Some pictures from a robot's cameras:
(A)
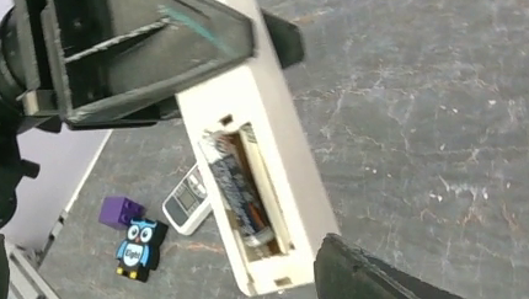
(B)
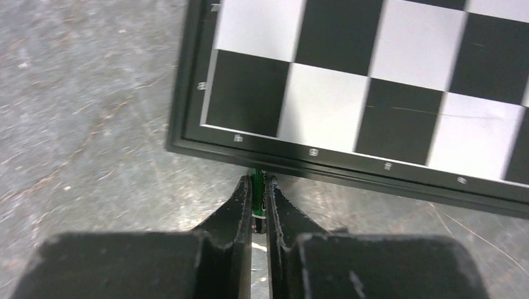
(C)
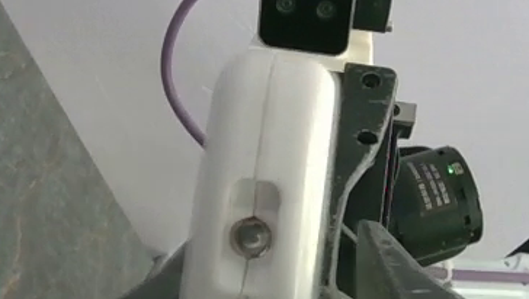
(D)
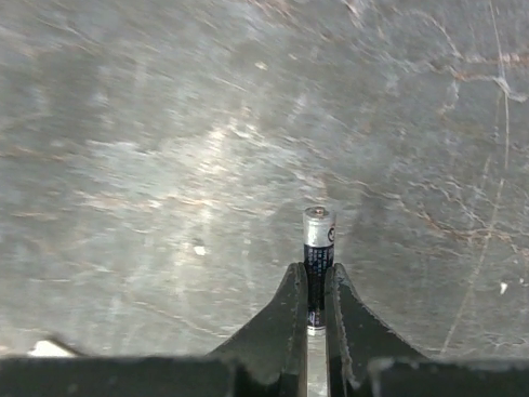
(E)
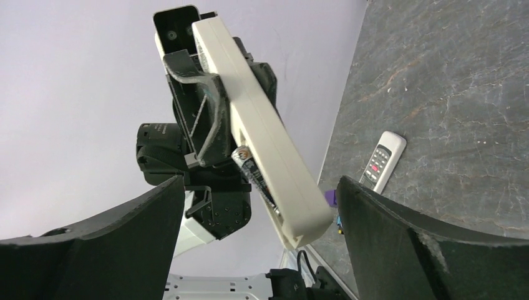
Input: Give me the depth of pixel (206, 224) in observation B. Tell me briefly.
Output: I'd estimate 3.3 in.
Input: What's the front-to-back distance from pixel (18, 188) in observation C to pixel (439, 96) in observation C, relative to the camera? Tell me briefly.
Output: Pixel (439, 96) in observation C sits 6.3 in further back.
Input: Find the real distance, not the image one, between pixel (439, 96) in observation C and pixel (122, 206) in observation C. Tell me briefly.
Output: roughly 16.1 in
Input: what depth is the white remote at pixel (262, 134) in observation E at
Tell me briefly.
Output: About 5.0 in.
